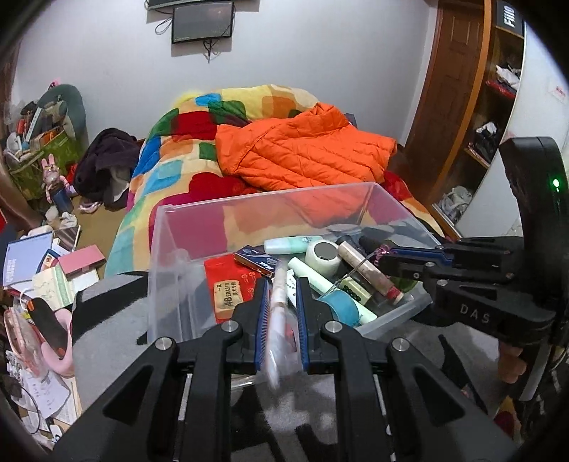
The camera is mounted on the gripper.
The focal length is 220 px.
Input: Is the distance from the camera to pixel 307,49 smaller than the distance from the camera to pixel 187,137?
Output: no
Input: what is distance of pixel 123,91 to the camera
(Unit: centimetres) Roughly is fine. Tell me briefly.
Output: 98 cm, roughly.
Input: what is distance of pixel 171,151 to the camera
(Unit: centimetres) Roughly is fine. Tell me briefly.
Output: Looks like 57 cm.
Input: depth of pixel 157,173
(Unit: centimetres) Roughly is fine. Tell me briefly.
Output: Looks like 52 cm.
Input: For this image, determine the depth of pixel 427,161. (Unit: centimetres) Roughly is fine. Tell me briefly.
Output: 184 cm, roughly.
